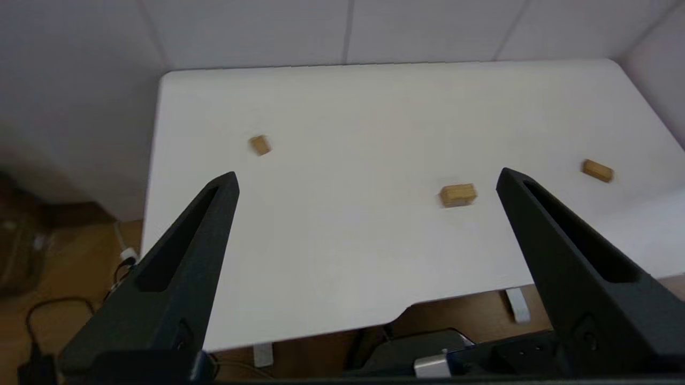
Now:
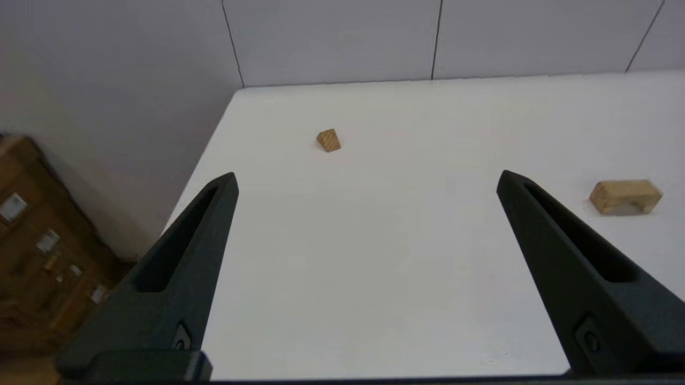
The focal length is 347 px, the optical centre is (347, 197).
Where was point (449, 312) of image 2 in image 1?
[346, 284]
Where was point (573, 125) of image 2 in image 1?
[444, 122]
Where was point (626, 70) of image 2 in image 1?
[494, 60]
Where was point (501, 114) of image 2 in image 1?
[394, 109]
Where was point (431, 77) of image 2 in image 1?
[345, 62]
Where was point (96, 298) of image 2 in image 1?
[37, 245]
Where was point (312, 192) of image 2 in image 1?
[251, 197]
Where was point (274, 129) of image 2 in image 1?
[209, 130]
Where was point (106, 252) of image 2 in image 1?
[34, 202]
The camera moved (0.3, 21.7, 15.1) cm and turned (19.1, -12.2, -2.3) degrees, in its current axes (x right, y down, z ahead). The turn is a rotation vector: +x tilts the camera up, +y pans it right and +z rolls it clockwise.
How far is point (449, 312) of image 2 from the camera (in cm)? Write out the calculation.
Match in image 1: (346, 284)
Lens distortion: small
Without the rotation = (346, 284) rotated by (-19.1, 12.2, 2.3) degrees = (421, 430)
Shift in y = 430 − 312 = 118 px
Pixels from centre = 430 − 197 = 233 px
Depth = (focal length × move down − pixels from centre × move ahead) ÷ shift = (347 × 21.7 − 233 × 15.1) ÷ 118 = (7529.9 − 3518.3) ÷ 118 = 4011.6 ÷ 118 = 34.0 cm
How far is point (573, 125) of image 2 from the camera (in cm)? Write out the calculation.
Match in image 1: (444, 122)
Lens distortion: small
Without the rotation = (444, 122) rotated by (-19.1, 12.2, 2.3) degrees = (529, 244)
Shift in y = 244 − 125 = 119 px
Pixels from centre = 244 − 197 = 47 px
Depth = (focal length × move down − pixels from centre × move ahead) ÷ shift = (347 × 21.7 − 47 × 15.1) ÷ 119 = (7529.9 − 709.7) ÷ 119 = 6820.2 ÷ 119 = 57.3 cm
